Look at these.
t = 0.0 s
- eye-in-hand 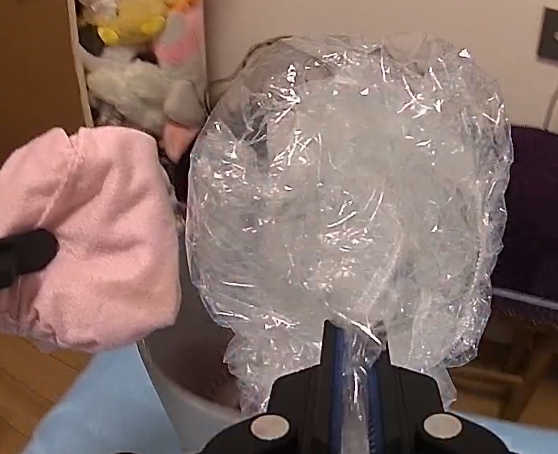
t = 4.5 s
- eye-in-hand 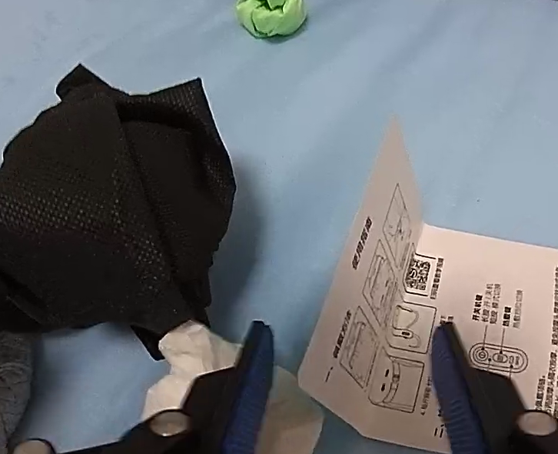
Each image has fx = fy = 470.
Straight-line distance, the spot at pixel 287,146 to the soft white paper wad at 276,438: 13.1 cm.
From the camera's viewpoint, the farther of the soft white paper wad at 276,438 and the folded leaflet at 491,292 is the folded leaflet.
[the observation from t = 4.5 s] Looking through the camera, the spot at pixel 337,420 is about 14.6 cm away.
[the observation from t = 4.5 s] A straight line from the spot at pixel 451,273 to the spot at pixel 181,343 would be 10.1 cm long.
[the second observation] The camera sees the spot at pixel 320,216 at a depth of 19.0 cm.
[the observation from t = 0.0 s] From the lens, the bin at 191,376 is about 47.2 cm away.
